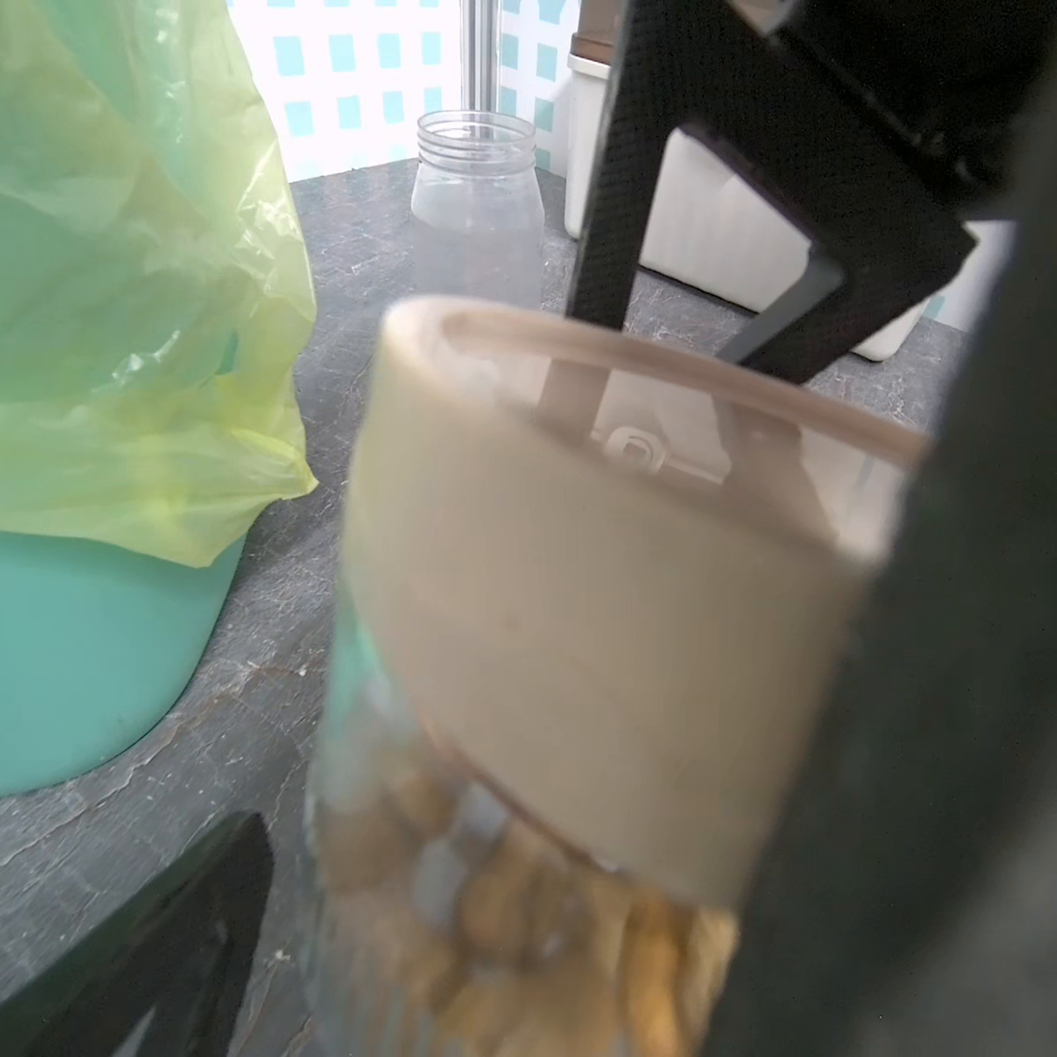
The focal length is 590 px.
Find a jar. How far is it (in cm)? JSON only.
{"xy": [476, 207], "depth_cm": 30.1}
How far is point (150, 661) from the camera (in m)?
0.18
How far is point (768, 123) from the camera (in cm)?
8.9
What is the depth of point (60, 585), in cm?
14.4
